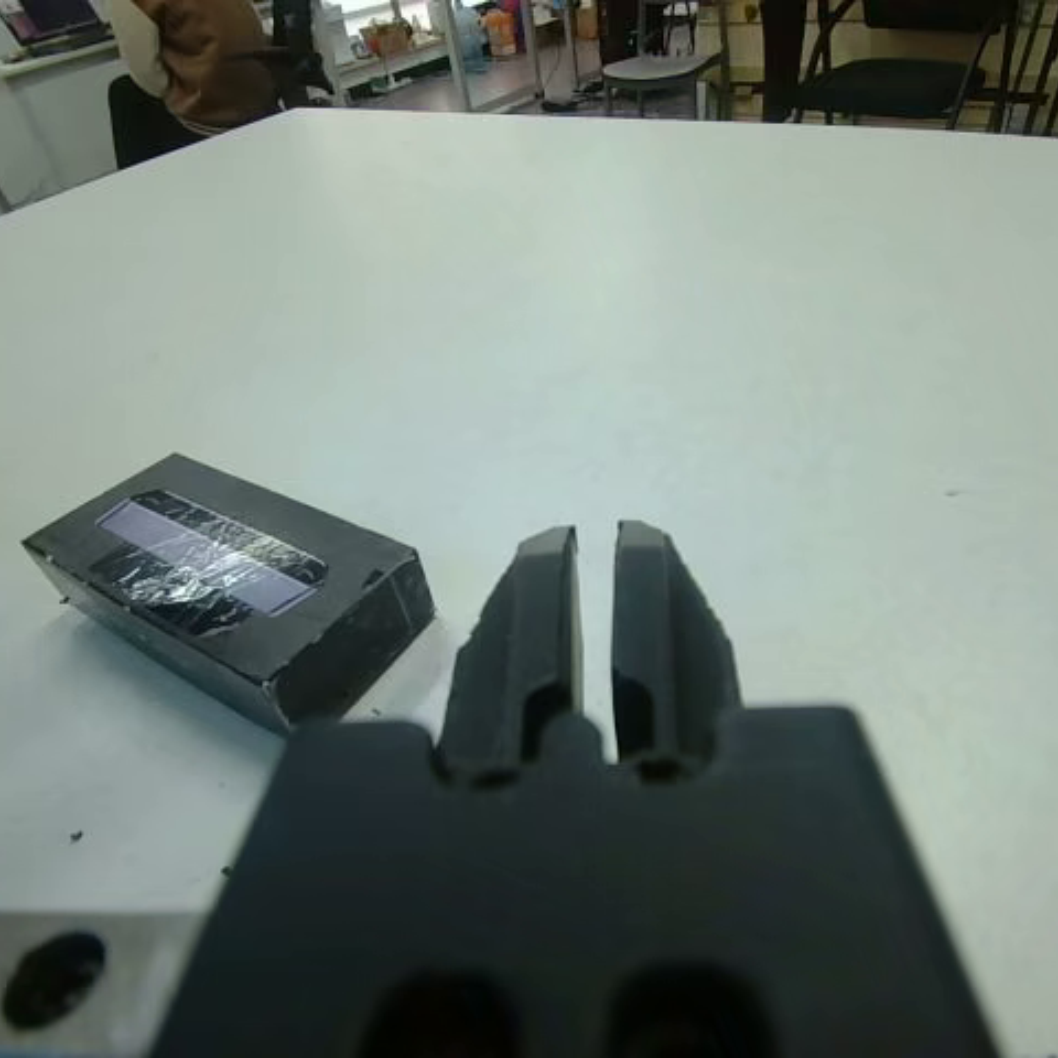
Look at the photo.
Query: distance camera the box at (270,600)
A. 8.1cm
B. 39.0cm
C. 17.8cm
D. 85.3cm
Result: C. 17.8cm
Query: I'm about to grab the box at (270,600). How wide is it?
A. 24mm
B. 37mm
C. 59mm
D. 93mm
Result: C. 59mm
